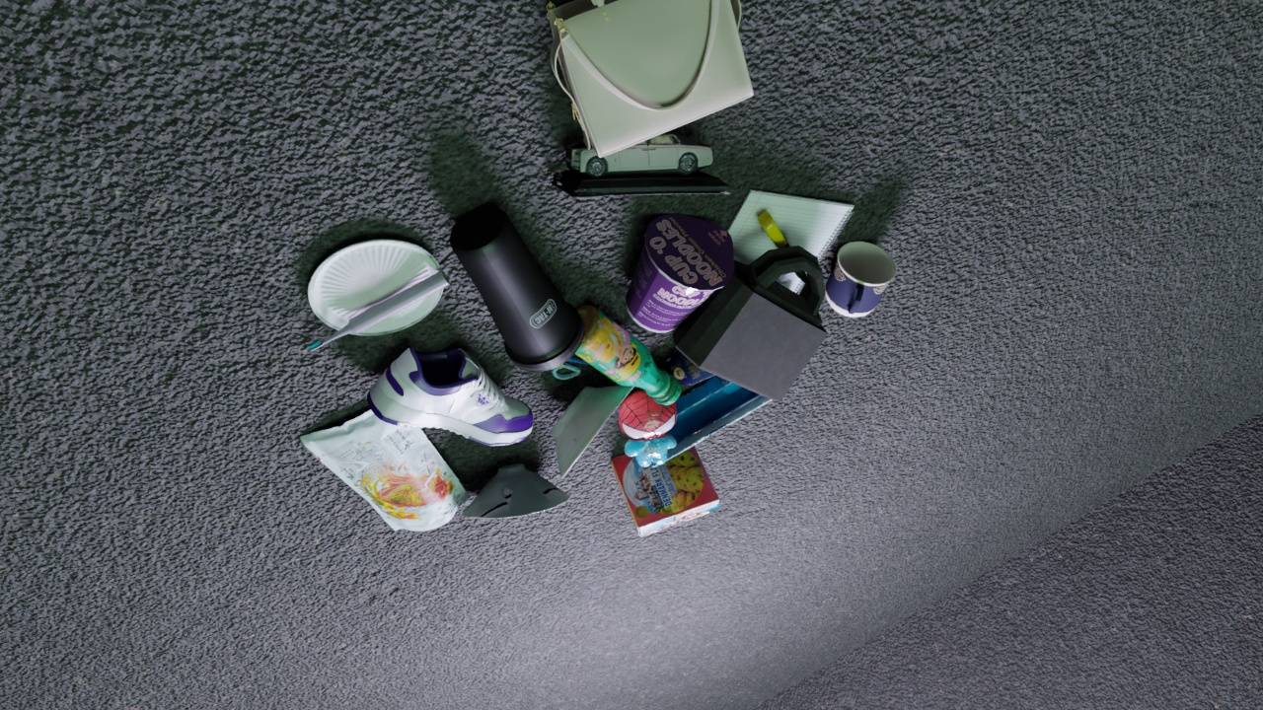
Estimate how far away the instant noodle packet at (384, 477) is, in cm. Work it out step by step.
Edges: (345, 421), (451, 520)
Physical size ≈ 21.2 cm
Size in the image = √((451 − 345)² + (520 − 421)²) = 145 px
Focal length ≈ 910 px
Distance = focal length × physical size ÷ size in the image = 910 × 21.2 ÷ 145 = 133.0 cm
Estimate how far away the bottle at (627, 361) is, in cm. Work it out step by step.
Edges: (578, 312), (681, 389)
Physical size ≈ 18.1 cm
Size in the image = √((681 − 578)² + (389 − 312)²) = 129 px
Distance = focal length × physical size ÷ size in the image = 910 × 18.1 ÷ 129 = 127.7 cm
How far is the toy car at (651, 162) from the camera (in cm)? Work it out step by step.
Edges: (553, 183), (723, 181)
Physical size ≈ 19.2 cm
Size in the image = √((723 − 553)² + (183 − 181)²) = 170 px
Distance = focal length × physical size ÷ size in the image = 910 × 19.2 ÷ 170 = 102.8 cm
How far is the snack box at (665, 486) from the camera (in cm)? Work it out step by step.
Edges: (624, 498), (704, 467)
Physical size ≈ 14.5 cm
Size in the image = √((704 − 624)² + (498 − 467)²) = 86 px
Distance = focal length × physical size ÷ size in the image = 910 × 14.5 ÷ 86 = 153.4 cm
